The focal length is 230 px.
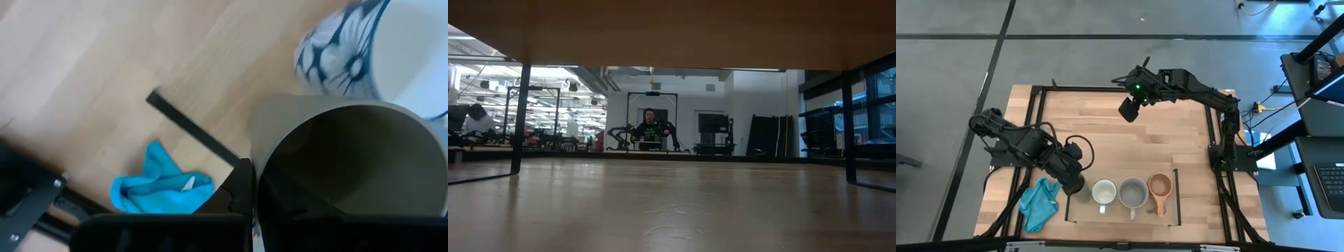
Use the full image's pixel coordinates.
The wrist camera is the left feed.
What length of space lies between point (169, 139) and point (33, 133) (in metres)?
0.195

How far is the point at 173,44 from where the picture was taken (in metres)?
0.336

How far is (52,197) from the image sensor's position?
329 millimetres

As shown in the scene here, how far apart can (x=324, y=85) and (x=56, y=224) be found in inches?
16.69

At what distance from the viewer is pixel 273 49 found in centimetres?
22.3

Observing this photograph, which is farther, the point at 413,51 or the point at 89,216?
the point at 89,216

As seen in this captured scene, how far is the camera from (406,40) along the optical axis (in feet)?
0.413

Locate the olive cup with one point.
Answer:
(329, 133)

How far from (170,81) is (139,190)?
19.7 centimetres

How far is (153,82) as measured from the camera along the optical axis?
0.343 m

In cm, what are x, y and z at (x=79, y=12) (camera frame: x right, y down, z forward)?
(-19.9, -15.6, 30.4)

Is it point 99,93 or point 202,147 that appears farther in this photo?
point 202,147

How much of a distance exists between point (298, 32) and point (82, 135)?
0.330 meters

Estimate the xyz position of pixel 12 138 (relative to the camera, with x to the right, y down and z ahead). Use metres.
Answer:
(-0.309, 0.015, 0.324)

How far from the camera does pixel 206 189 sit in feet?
1.233

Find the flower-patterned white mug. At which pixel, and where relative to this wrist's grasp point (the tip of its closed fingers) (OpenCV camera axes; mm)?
(392,48), offset (83, -64, 16)

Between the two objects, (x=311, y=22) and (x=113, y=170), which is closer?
(x=311, y=22)

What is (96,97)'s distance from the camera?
0.333 metres

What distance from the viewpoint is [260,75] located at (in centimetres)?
22.6
